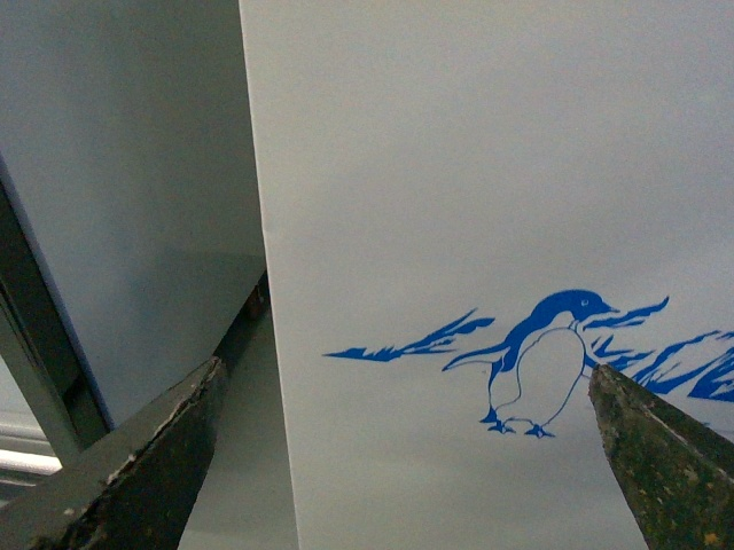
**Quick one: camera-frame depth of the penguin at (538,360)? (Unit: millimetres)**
302 millimetres

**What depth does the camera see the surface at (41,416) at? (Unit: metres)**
0.49 metres

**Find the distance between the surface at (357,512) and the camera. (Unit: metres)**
0.43 metres

